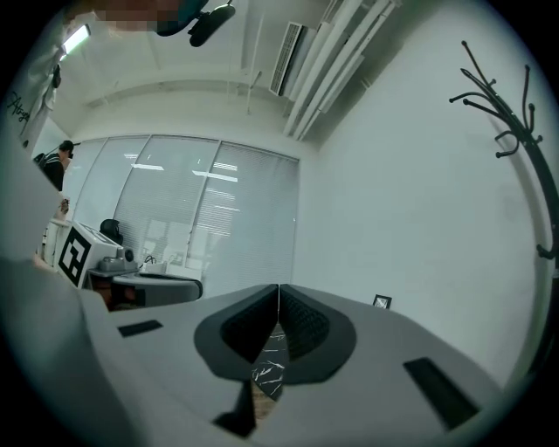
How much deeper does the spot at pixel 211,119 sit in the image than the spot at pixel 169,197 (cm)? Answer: Roughly 33.3 cm.
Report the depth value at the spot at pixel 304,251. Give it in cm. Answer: Roughly 147.0 cm.
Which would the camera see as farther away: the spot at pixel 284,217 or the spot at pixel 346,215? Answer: The spot at pixel 284,217.
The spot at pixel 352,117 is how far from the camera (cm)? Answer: Roughly 111.7 cm.
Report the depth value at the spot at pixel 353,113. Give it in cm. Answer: Roughly 110.1 cm.
